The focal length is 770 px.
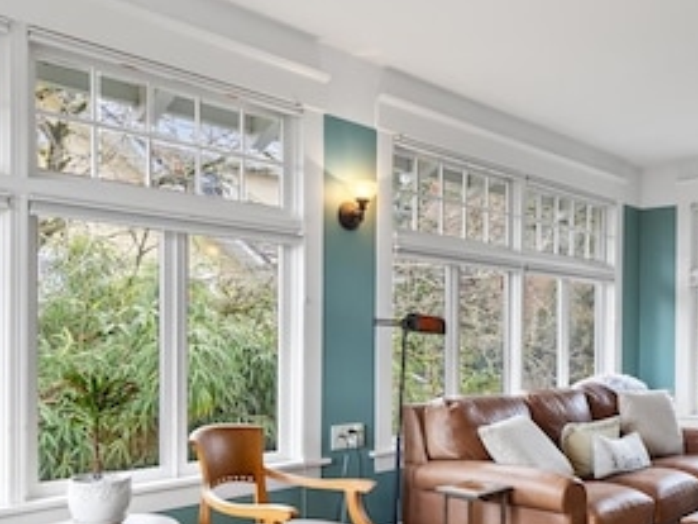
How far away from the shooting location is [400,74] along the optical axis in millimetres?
4349

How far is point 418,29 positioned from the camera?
3744 millimetres

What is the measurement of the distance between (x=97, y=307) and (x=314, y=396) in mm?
1067

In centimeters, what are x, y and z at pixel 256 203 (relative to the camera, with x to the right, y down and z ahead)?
(-40, -25, 378)

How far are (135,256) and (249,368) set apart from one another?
2.33ft

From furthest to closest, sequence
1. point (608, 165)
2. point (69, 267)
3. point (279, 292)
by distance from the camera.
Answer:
1. point (608, 165)
2. point (279, 292)
3. point (69, 267)

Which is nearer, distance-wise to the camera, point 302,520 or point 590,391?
point 302,520

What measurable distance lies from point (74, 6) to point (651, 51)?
2541mm

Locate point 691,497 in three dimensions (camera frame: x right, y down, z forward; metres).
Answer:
(1.89, 1.29, 3.86)

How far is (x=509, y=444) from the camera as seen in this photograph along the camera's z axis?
12.3 feet

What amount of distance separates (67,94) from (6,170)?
45cm

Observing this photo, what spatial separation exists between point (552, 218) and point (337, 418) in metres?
2.42

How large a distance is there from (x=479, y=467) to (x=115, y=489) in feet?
5.80

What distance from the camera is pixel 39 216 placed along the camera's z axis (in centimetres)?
315

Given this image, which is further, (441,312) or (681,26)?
(441,312)

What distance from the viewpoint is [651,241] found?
19.4 feet

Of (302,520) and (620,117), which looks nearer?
(302,520)

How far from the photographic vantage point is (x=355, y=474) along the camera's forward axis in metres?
3.93

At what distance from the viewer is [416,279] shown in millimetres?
4488

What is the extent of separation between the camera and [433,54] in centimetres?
404

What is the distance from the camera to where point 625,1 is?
10.7 ft

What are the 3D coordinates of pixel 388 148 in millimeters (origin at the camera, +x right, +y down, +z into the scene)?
(234, -595, 4261)

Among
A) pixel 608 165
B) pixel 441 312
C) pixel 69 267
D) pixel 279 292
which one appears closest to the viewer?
pixel 69 267
